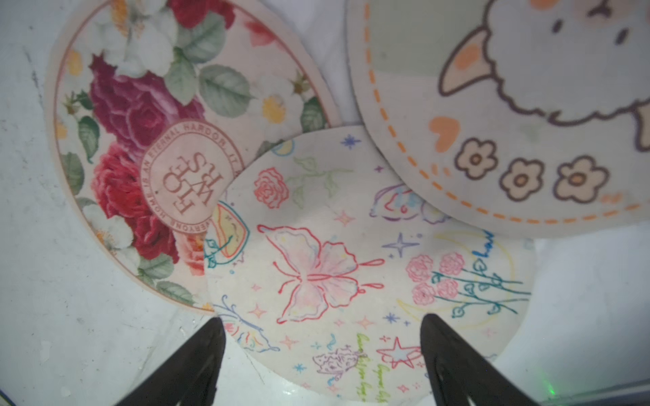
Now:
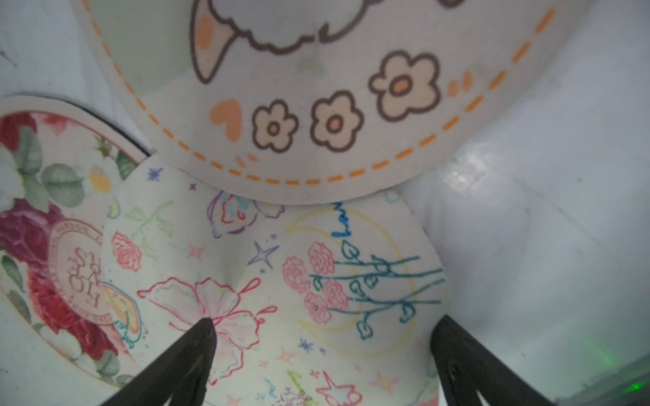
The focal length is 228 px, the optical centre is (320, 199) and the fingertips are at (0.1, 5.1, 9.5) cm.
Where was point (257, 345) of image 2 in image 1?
[344, 308]
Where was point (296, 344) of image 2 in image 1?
[382, 315]
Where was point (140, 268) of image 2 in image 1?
[277, 208]
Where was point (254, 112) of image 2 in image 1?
[468, 140]
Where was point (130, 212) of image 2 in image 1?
[302, 159]
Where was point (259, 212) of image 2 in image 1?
[420, 214]
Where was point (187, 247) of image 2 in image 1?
[338, 212]
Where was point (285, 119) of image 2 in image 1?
[488, 157]
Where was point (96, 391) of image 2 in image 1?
[116, 285]
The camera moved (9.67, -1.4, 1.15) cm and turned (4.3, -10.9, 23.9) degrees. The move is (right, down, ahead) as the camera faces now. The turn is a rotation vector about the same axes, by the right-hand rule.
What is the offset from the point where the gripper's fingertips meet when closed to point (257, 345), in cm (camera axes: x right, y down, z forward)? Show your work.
Same point in image 1: (344, 308)
Lens distortion: small
Corrected for the turn = (344, 308) rotated by (-4.3, 10.9, -23.9) degrees = (441, 306)
Shift in x = 441 - 257 = 184 px
Pixels from centre = 441 - 320 = 121 px
Depth = (focal length × move right - pixels from centre × move ahead) / shift = (228 × 9.67 - 121 × 1.15) / 184 = (2204.76 - 139.15) / 184 = 2065.61 / 184 = 11.2 cm
Right of the camera ≈ -3.1 cm
Down from the camera ≈ 6.7 cm
Offset = (right, down, depth) - fingertips = (-3.1, 6.7, 11.2) - (0.1, 5.1, 9.5) = (-3.2, 1.6, 1.7) cm
Between the fingers? no
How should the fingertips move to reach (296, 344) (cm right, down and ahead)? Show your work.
Same point in image 1: (382, 315)
Lens distortion: small
Corrected for the turn = (382, 315) rotated by (-4.3, 10.9, -23.9) degrees = (487, 299)
Shift in x = 487 - 296 = 191 px
Pixels from centre = 487 - 320 = 167 px
Depth = (focal length × move right - pixels from centre × move ahead) / shift = (228 × 9.67 - 167 × 1.15) / 191 = (2204.76 - 192.05) / 191 = 2012.71 / 191 = 10.5 cm
Right of the camera ≈ -1.1 cm
Down from the camera ≈ 6.2 cm
Offset = (right, down, depth) - fingertips = (-1.1, 6.2, 10.5) - (0.1, 5.1, 9.5) = (-1.2, 1.1, 1.0) cm
Between the fingers? maybe
